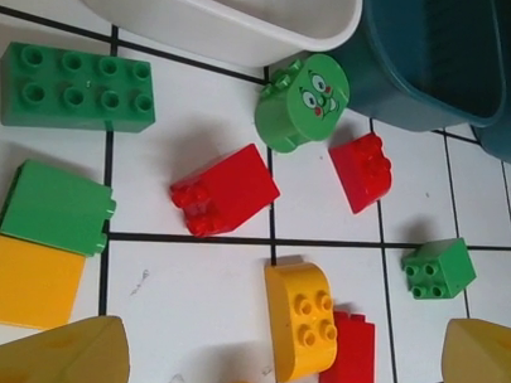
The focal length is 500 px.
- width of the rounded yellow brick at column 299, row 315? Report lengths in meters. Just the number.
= 0.036
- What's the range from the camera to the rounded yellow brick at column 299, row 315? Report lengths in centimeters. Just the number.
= 26.7
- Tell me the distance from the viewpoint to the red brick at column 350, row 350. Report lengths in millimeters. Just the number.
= 293
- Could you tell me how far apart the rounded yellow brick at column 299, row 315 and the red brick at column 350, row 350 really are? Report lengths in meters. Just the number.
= 0.049
